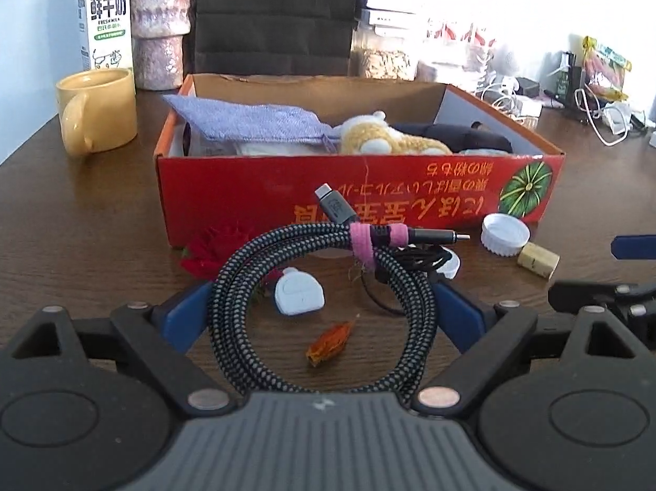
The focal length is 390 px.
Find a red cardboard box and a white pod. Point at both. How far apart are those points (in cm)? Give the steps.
Red cardboard box: pixel (275, 184), depth ~ 24.7 cm
White pod: pixel (299, 292), depth ~ 22.0 cm
Offset across the image ~ 6.4 cm
Depth offset = 24.7 - 22.0 = 2.7 cm
Total distance = sqrt(offset across the image**2 + depth offset**2) = sqrt(6.4**2 + 2.7**2) = 6.9 cm
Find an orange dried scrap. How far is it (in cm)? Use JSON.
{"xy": [330, 342], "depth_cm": 19.3}
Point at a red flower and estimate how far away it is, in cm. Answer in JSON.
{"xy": [212, 253], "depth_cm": 21.9}
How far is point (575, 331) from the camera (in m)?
0.074
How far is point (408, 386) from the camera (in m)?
0.116
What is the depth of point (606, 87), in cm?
79.7
